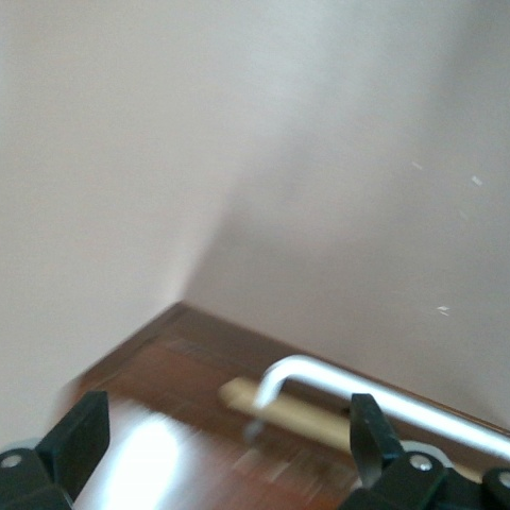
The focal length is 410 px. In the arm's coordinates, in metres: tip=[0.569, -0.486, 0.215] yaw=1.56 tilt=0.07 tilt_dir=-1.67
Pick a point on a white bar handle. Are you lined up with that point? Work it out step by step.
White bar handle: at (302, 369)
Where the gripper would land: (261, 304)
Offset right in the picture ≈ 0.033 m
Offset up in the picture ≈ -0.017 m
Picture right, in the arm's axes = (cos(yaw), sin(yaw)) = (cos(1.56), sin(1.56)) = (0.011, 1.000)
Picture up, in the arm's axes = (-sin(yaw), cos(yaw)) = (-1.000, 0.011)
Move = offset right * picture right + offset up * picture up = 0.033 * (0.011, 1.000) + (-0.017) * (-1.000, 0.011) = (0.017, 0.033) m
Goal = tip + move = (0.569, -0.486) + (0.017, 0.033) = (0.586, -0.453) m
Distance to move = sqrt(0.017^2 + 0.033^2) = 0.037 m
Lined up (within 0.02 m)? 0.037 >= 0.02, so no
